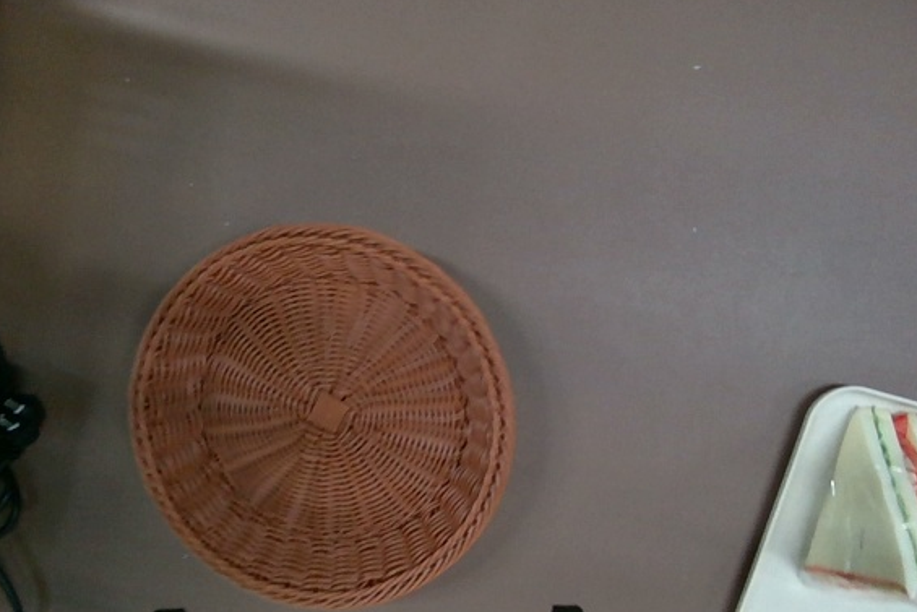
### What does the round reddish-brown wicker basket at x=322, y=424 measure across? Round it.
11 inches

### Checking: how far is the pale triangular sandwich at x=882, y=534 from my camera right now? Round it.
18 inches

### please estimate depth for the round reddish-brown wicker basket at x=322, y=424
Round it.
20 inches

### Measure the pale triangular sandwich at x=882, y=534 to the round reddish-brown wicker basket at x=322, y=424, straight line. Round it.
17 inches

